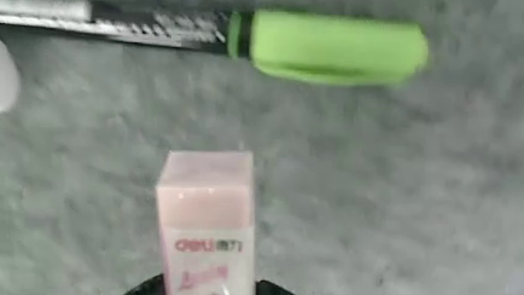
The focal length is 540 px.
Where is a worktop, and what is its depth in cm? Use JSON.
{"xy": [505, 221], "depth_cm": 15.9}
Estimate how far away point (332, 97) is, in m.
0.146
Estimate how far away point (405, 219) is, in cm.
16.2
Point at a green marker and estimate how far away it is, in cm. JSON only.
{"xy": [180, 33], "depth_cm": 13.1}
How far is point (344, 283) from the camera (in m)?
0.175
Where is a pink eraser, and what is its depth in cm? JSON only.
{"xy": [205, 221], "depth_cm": 10.7}
